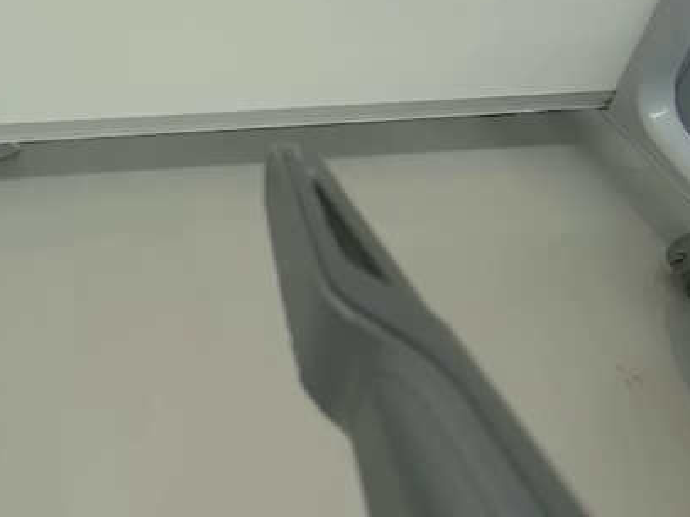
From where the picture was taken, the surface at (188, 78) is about 721 mm away.
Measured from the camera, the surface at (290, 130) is 860 mm away.
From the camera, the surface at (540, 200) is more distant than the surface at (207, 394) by 257 mm.
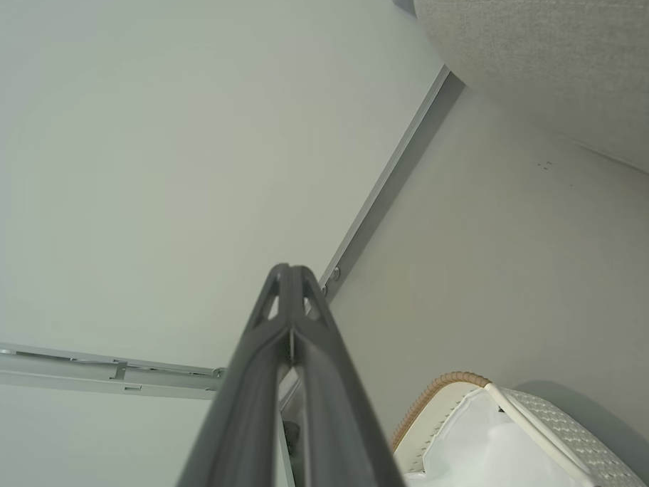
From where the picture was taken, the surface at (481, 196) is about 665 mm away.
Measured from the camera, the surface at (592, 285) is 475 mm away.
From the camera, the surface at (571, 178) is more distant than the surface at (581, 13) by 323 mm.
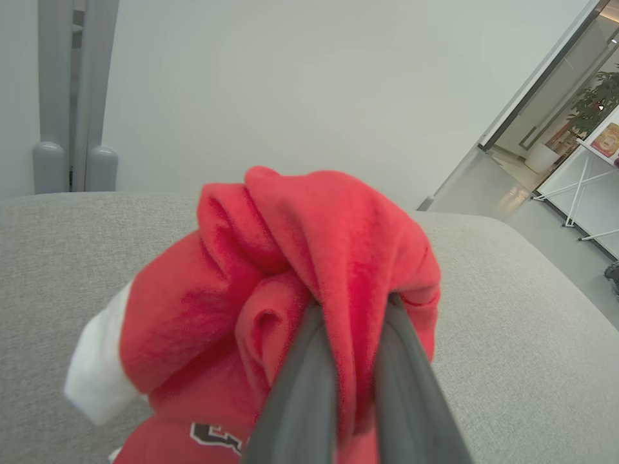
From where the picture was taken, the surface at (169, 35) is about 500 mm away.
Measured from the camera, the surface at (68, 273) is 256 mm away.
